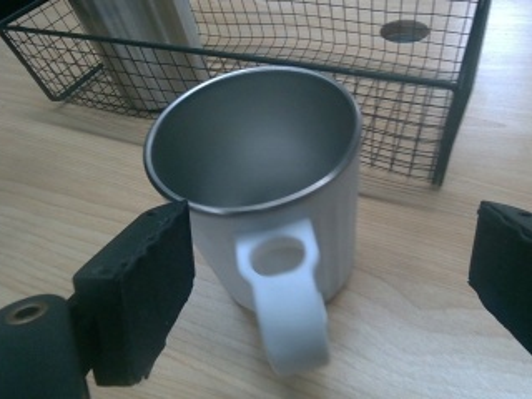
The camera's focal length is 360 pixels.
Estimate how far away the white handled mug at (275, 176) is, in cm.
18.1
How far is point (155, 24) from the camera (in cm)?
27.9
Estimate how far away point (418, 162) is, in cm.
25.8
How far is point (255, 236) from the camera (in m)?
0.122
